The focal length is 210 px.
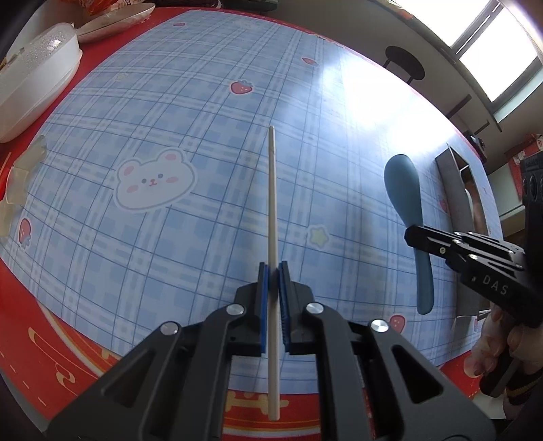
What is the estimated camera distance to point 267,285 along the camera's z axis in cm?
9.8

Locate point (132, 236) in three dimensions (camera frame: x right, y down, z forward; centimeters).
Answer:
(-10.4, 1.4, 13.2)

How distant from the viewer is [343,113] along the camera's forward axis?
0.809ft

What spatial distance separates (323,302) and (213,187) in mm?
128

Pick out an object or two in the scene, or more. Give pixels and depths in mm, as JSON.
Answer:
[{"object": "blue checked tablecloth", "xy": [170, 102], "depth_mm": 180}, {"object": "pale slender chopstick", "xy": [272, 190], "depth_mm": 151}]

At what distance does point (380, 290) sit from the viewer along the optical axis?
17.2cm

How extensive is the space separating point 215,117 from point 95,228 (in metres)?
0.151

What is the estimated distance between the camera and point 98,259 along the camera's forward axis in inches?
4.60

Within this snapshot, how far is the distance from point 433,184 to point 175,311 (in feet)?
1.250

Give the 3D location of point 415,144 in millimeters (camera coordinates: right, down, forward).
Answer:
(252, -129, 286)

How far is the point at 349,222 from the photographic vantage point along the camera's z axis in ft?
0.614

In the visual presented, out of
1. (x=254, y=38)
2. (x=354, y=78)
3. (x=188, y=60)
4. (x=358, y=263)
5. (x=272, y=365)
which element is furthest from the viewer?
(x=354, y=78)

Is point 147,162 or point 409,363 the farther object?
point 147,162

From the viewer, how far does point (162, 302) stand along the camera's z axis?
0.123 meters

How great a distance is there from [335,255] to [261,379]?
0.119 meters

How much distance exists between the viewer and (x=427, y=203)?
0.240 metres

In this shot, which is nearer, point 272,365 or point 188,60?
point 272,365

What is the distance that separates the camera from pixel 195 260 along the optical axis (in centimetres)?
14.0
